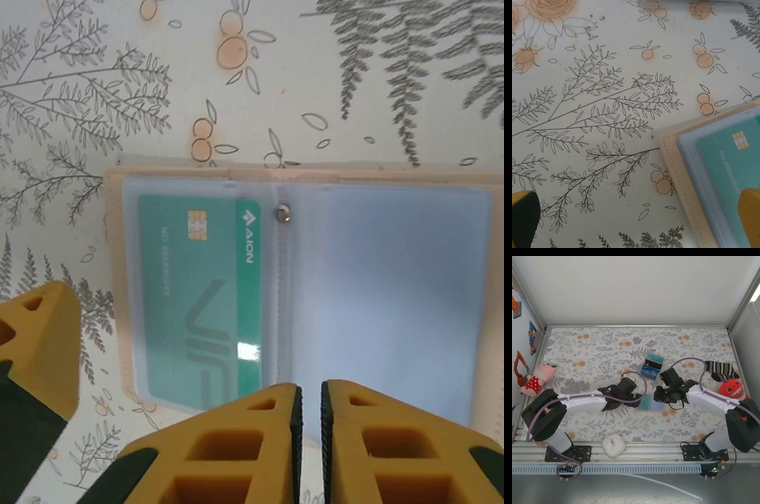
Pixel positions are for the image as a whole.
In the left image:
Prompt: how far do I still have to push forward to be even with the green card seen at x=199, y=304
I need it in cm. Format: JSON
Response: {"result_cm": 7.5}

Prompt: Fingertips: closer than 2 cm to the card holder seen at x=392, y=294? Format: JSON
Response: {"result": false}

Prompt: Is the target, the green card seen at x=199, y=304, left or right of where the fingers are? Format: JSON
Response: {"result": "left"}

